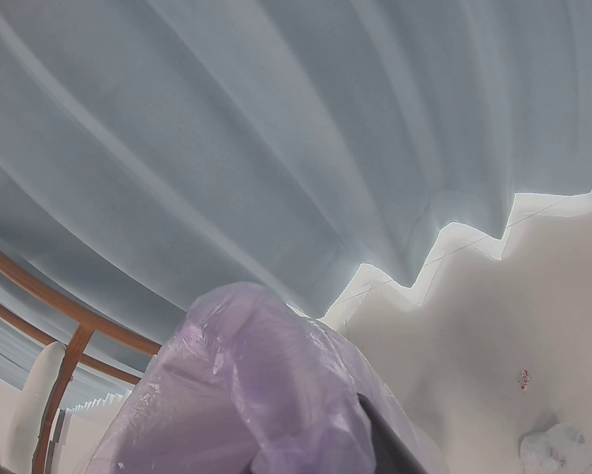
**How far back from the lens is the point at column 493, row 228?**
0.365 meters

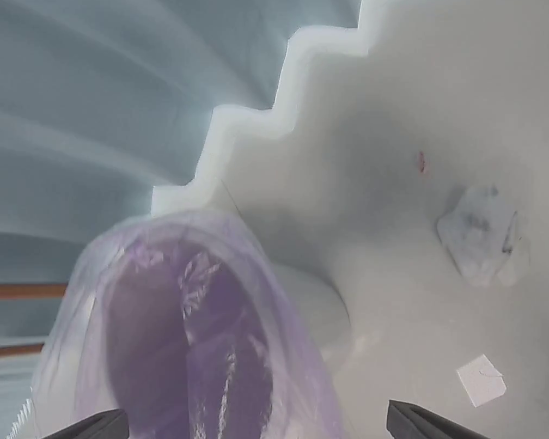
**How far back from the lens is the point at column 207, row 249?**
0.187 meters

